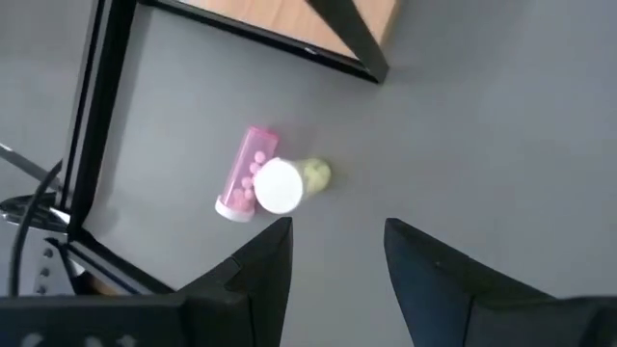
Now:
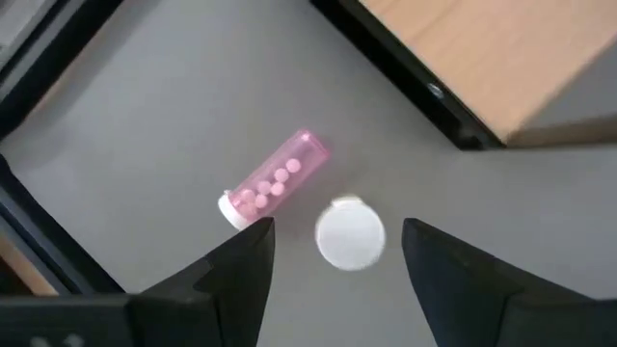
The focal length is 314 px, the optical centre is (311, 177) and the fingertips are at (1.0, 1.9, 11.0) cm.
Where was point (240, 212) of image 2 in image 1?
[231, 207]
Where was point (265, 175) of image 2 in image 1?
[240, 173]
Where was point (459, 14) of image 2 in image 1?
out of view
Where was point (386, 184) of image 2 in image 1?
[332, 139]
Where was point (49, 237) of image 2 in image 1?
[134, 278]
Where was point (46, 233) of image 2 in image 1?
[132, 276]
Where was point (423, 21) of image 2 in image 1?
[274, 8]
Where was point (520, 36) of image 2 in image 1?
out of view
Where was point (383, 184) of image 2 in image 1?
[330, 140]
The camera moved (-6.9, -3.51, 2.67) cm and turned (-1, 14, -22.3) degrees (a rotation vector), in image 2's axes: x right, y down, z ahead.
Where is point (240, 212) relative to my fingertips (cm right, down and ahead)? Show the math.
Same point in image 1: (231, 207)
Lens distortion: small
Corrected for the turn = (231, 207) rotated by (1, -14, 22.3) degrees = (139, 153)
Disparity in x = 139 - 240 = -101 px
Pixels from centre = 139 - 311 = -172 px
Depth = (focal length * move right - pixels from centre * move ahead) / disparity = (314 * (-6.9) - (-172) * 2.67) / (-101) = (-2166.6 - (-459.24)) / (-101) = -1707.36 / (-101) = 16.9 cm
Right of the camera = (x - centre x) * depth / focal length = (240 - 311) * 16.9 / 314 = -3.8 cm
Down from the camera = (y - centre y) * depth / focal length = (212 - 177) * 16.9 / 314 = 1.9 cm
Offset = (right, down, depth) - fingertips = (-3.8, 1.9, 16.9) - (1.0, 1.9, 11.0) = (-4.8, 0.0, 5.9) cm
Between the fingers? no
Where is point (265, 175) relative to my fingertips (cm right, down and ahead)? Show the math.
Same point in image 1: (240, 173)
Lens distortion: small
Corrected for the turn = (240, 173) rotated by (1, -14, 22.3) degrees = (164, 122)
Disparity in x = 164 - 265 = -101 px
Pixels from centre = 164 - 311 = -147 px
Depth = (focal length * move right - pixels from centre * move ahead) / disparity = (314 * (-6.9) - (-147) * 2.67) / (-101) = (-2166.6 - (-392.49)) / (-101) = -1774.11 / (-101) = 17.6 cm
Right of the camera = (x - centre x) * depth / focal length = (265 - 311) * 17.6 / 314 = -2.6 cm
Down from the camera = (y - centre y) * depth / focal length = (175 - 177) * 17.6 / 314 = -0.1 cm
Offset = (right, down, depth) - fingertips = (-2.6, -0.1, 17.6) - (1.0, 1.9, 11.0) = (-3.6, -2.0, 6.6) cm
Between the fingers? no
